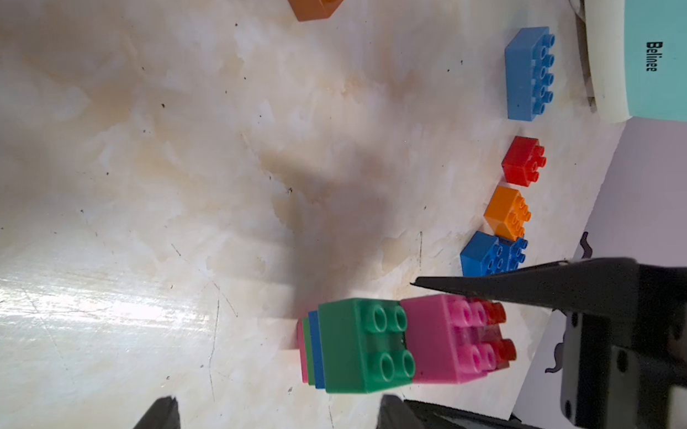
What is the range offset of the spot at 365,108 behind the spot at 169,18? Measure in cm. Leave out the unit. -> 9.3
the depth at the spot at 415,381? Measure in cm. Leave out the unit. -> 15.9
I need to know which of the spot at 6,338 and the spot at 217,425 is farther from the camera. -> spot at 217,425
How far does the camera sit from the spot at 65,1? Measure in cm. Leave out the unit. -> 9.8
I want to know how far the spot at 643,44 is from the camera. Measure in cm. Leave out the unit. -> 41.4
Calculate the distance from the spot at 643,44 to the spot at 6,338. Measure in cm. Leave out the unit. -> 53.4
